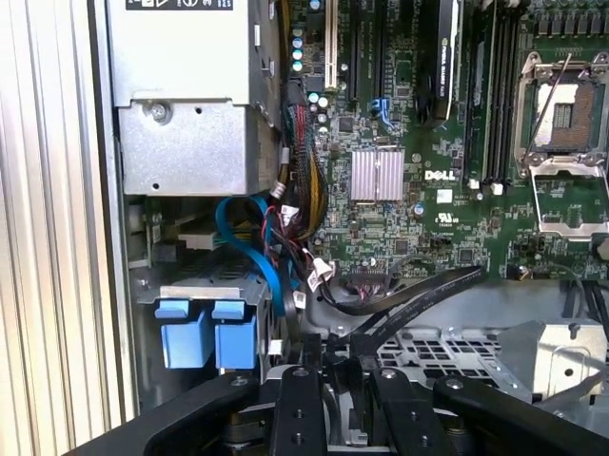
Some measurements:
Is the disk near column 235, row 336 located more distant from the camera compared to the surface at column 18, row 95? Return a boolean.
false
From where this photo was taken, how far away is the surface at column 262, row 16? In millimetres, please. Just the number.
199
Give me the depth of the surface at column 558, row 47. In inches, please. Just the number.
11.9
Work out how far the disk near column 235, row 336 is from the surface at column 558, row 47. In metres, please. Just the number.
0.334
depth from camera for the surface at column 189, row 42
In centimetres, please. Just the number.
17.4
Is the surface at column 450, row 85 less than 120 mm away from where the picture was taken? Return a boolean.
false
